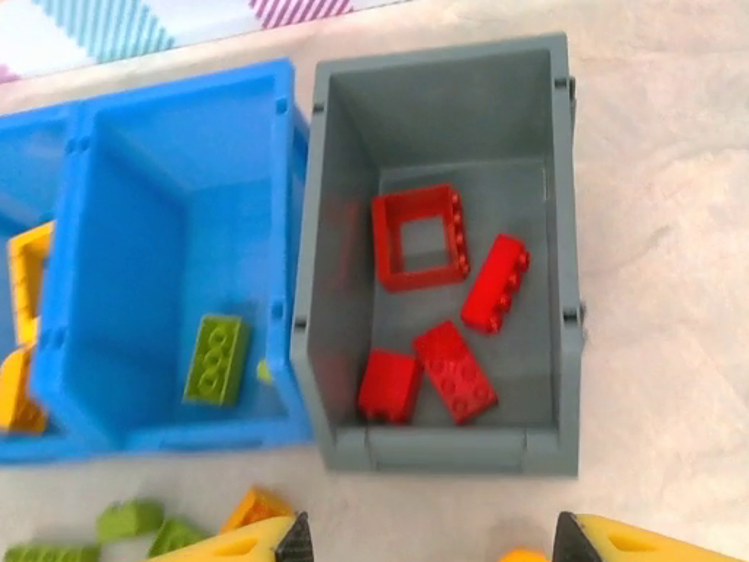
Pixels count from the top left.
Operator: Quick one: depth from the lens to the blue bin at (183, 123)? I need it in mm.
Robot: 402 millimeters or so.
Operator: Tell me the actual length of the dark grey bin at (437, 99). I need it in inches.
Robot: close to 9.9 inches
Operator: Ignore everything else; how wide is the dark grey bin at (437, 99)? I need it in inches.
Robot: Around 5.8 inches across.
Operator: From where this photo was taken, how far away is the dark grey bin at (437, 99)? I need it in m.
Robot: About 0.369 meters from the camera.
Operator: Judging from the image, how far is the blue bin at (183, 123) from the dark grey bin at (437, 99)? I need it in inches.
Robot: They're about 7.1 inches apart.
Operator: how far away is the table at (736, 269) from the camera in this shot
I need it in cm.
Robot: Somewhere near 38.6 centimeters.
